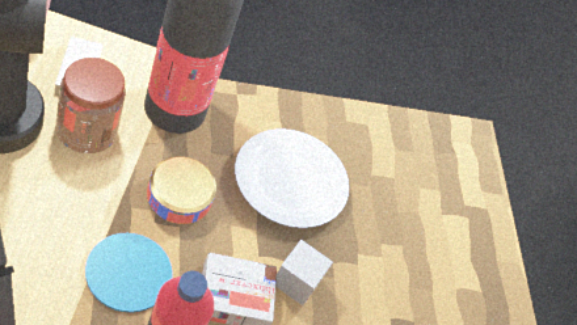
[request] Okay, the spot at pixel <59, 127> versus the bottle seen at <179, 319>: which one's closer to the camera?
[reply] the bottle seen at <179, 319>
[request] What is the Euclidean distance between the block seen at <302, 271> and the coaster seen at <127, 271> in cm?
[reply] about 20.8 cm
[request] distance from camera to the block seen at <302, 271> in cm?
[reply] about 108.2 cm
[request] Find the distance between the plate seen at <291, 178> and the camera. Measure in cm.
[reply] about 121.2 cm
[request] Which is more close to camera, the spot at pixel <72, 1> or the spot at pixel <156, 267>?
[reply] the spot at pixel <156, 267>
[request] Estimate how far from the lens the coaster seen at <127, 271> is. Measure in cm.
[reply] about 106.5 cm
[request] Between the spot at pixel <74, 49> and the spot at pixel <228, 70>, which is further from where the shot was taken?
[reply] the spot at pixel <228, 70>
